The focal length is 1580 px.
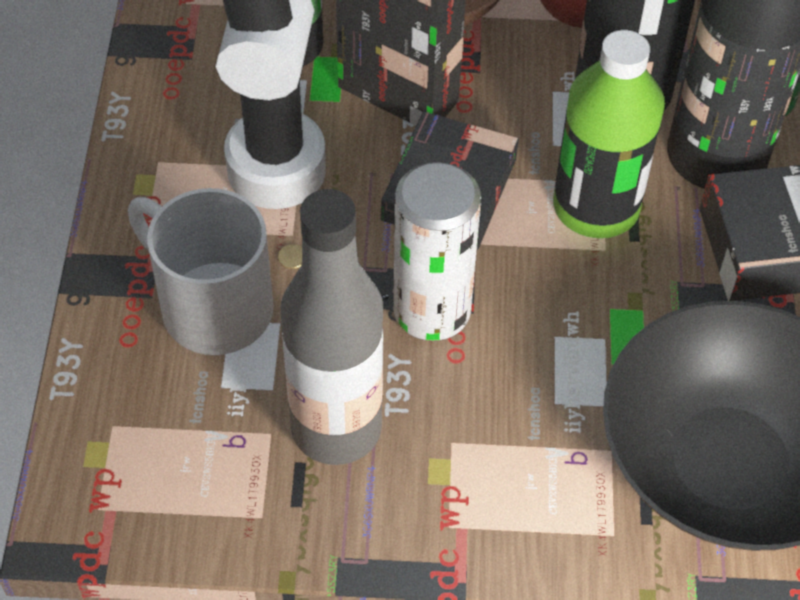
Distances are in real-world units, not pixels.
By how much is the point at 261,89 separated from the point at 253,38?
4.4 cm

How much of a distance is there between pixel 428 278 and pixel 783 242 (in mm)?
253

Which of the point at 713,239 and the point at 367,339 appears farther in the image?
the point at 713,239

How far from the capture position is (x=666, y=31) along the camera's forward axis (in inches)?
43.56

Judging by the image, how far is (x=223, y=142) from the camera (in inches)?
46.01

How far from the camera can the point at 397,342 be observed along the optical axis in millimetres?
1072

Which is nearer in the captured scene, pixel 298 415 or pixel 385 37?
pixel 298 415

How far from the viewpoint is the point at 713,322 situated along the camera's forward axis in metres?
1.035

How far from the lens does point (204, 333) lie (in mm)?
1043

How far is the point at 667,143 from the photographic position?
1169 millimetres

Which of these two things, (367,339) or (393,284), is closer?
(367,339)

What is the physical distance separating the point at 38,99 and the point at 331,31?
126.2 cm

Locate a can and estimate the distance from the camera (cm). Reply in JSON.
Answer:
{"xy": [435, 250], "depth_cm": 98.2}

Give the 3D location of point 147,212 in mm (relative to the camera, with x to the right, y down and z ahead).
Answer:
(-167, -58, 1042)

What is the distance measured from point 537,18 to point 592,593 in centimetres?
48.7

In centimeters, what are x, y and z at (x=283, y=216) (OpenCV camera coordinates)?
(-8.4, -6.0, 113.1)

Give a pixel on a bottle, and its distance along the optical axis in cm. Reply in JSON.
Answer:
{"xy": [332, 337], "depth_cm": 89.9}

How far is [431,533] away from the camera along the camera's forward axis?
992 millimetres

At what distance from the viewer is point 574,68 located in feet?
3.986
